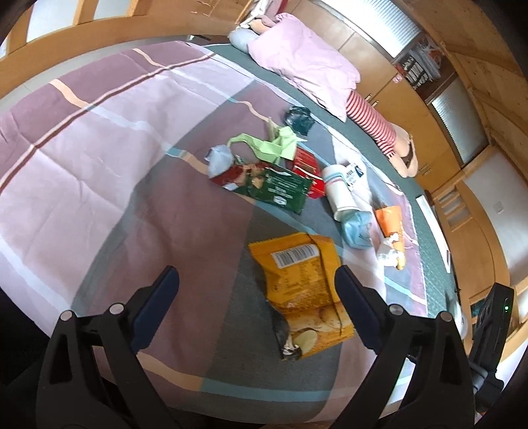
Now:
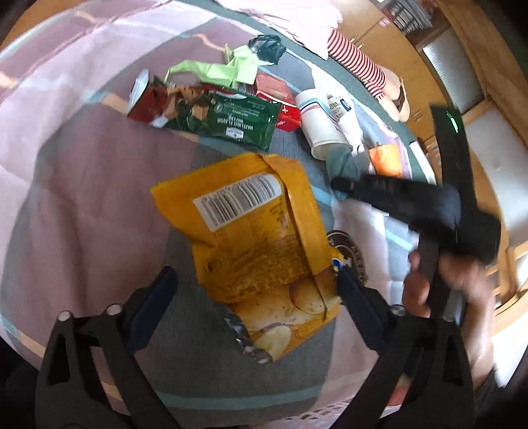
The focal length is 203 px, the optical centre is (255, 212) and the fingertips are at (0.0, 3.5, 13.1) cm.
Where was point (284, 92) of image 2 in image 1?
[314, 166]
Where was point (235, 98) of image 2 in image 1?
[282, 175]
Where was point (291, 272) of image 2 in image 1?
[321, 301]
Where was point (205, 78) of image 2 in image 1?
[258, 151]
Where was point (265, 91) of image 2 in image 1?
[300, 166]
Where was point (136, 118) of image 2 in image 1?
[215, 181]
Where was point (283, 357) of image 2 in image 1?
[307, 358]
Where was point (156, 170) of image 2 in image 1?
[229, 222]
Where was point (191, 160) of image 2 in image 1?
[250, 218]
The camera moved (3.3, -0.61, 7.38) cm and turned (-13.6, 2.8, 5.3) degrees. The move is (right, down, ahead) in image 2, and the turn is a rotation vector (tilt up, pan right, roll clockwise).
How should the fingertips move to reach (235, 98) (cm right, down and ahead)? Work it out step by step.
In image 1: (282, 175)
Lens distortion: too large to triangulate
Depth ≈ 16.3 cm
Right of the camera ≈ -1.8 cm
Down from the camera ≈ -10.3 cm
From the fingertips = (right, down, depth) - fingertips = (-1.8, -10.3, 16.3) - (0.0, 3.5, 13.1) = (-1.8, -13.8, 3.2) cm
Between the fingers? no
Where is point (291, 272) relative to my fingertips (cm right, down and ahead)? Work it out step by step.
In image 1: (321, 301)
Lens distortion: too large to triangulate
Depth ≈ 10.3 cm
Right of the camera ≈ 1.9 cm
Down from the camera ≈ 3.2 cm
From the fingertips = (right, down, depth) - fingertips = (1.9, 3.2, 10.3) - (0.0, 3.5, 13.1) = (1.9, -0.3, -2.8) cm
Between the fingers? maybe
